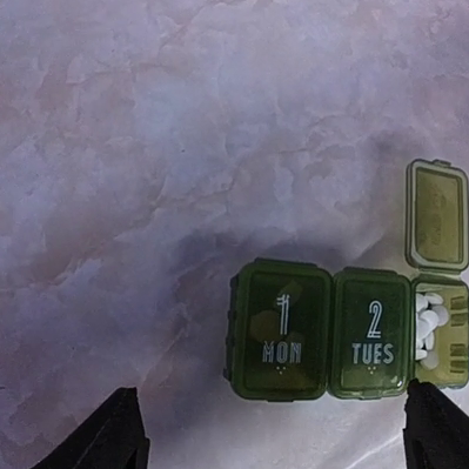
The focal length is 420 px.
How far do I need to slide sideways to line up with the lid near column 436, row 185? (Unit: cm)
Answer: 6.2 right
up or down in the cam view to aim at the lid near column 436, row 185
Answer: up
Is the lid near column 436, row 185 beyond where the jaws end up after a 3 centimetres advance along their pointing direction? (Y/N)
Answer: Y
